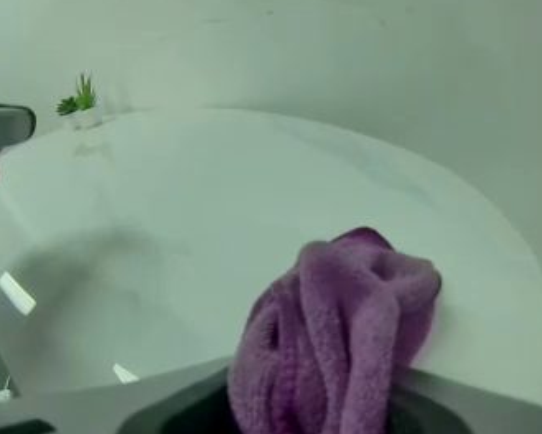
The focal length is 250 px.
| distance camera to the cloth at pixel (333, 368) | 6.8 cm |
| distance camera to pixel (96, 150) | 40.7 cm |
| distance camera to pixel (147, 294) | 15.6 cm |
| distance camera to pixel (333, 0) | 32.9 cm |
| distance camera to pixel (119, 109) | 65.3 cm |
